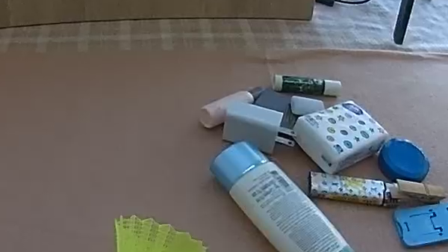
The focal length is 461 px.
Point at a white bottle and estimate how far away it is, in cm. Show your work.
Location: (287, 218)
Edges: (265, 238), (309, 198)
Apparent size = √((309 − 265)² + (238 − 198)²) = 59 px
Real size ≈ 4.5 cm
Depth = focal length × real size / apparent size = 461 × 4.5 / 59 = 35.2 cm
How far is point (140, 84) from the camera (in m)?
0.46
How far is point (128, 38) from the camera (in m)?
0.52
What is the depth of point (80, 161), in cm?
38.5
